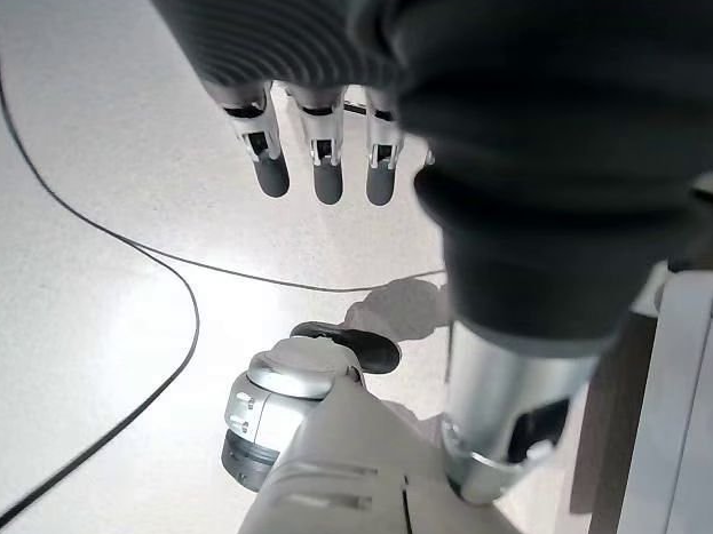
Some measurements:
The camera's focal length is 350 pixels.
depth from camera for point (188, 517)
56.5 centimetres
Check: point (596, 439) nearer than 30 centimetres to camera? (Y/N)
N
Quick one: depth of point (272, 267)?
61.0 centimetres
